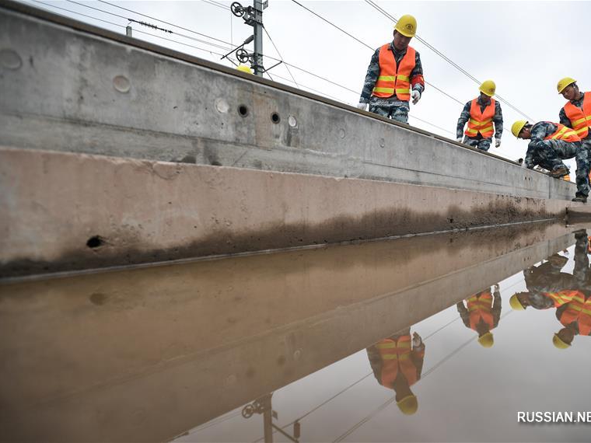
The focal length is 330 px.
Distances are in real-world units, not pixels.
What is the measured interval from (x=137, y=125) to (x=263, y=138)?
888 mm

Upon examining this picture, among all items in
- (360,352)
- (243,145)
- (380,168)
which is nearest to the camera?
(360,352)

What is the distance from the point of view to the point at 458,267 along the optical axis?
222 centimetres

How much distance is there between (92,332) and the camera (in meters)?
1.13

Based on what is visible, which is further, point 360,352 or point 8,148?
point 8,148

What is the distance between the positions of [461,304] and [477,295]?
0.18 m

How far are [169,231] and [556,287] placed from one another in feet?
7.17

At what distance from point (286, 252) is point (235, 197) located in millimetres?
603

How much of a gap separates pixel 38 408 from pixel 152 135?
163cm

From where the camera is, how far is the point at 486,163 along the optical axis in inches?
208

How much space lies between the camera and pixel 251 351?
1.03m

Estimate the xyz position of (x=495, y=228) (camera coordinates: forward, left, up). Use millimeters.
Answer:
(5037, -3132, -115)

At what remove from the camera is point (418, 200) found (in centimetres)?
383

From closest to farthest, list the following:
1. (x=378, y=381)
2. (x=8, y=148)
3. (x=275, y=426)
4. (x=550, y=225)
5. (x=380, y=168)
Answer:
(x=275, y=426)
(x=378, y=381)
(x=8, y=148)
(x=380, y=168)
(x=550, y=225)

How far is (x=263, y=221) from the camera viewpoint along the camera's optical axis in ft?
8.15

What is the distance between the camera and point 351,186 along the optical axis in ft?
10.1

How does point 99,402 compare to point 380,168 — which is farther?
point 380,168

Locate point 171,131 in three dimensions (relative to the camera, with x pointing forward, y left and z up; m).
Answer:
(2.13, 0.78, 0.57)

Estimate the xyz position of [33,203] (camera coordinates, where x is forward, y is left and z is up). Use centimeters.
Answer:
(164, 124, 9)

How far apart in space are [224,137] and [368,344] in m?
1.77

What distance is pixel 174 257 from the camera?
210 centimetres

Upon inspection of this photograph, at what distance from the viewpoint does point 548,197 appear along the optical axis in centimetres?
752

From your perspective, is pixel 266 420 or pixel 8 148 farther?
pixel 8 148
